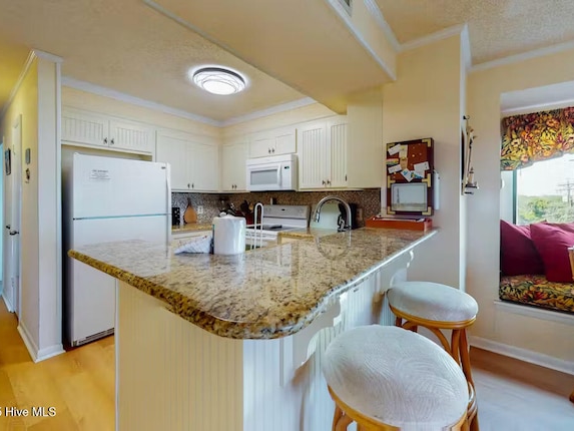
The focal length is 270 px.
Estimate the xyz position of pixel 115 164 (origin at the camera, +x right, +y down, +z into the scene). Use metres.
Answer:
(-1.53, -0.45, 2.42)

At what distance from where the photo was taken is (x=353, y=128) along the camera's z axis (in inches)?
91.2

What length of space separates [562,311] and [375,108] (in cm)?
203

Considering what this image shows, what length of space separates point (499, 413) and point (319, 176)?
229 cm

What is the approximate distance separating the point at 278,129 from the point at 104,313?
8.54 ft

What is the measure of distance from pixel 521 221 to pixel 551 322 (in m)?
1.09

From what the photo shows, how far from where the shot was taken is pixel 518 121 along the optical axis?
2590 millimetres

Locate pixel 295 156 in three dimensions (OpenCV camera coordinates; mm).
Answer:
(90, -679, 3159)

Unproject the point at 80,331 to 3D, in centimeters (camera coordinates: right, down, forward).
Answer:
(-171, 96, 223)

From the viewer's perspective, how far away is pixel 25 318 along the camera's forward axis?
235cm

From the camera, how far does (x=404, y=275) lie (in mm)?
1937

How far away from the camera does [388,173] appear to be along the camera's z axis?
2.03 metres

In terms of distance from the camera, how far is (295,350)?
75cm

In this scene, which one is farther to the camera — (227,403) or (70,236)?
(70,236)

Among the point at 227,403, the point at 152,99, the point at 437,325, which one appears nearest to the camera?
the point at 227,403

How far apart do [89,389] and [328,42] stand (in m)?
2.57

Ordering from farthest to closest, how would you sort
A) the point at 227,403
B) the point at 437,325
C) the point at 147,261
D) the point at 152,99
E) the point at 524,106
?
the point at 152,99 > the point at 524,106 > the point at 437,325 > the point at 147,261 > the point at 227,403

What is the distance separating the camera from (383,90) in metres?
2.13

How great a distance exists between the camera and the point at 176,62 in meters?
2.23

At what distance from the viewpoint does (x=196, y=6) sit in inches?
48.9

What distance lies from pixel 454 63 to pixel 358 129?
75 cm

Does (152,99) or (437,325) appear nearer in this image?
(437,325)

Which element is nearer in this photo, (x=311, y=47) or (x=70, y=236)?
(x=311, y=47)
